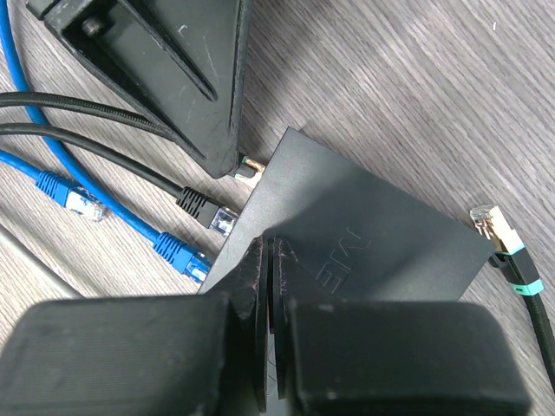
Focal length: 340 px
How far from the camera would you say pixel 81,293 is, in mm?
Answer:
about 203 mm
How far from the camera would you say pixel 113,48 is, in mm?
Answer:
about 118 mm
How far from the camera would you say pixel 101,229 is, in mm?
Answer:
about 196 mm
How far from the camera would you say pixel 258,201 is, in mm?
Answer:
about 151 mm
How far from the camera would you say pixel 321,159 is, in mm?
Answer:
about 144 mm
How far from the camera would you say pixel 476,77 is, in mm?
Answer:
about 153 mm
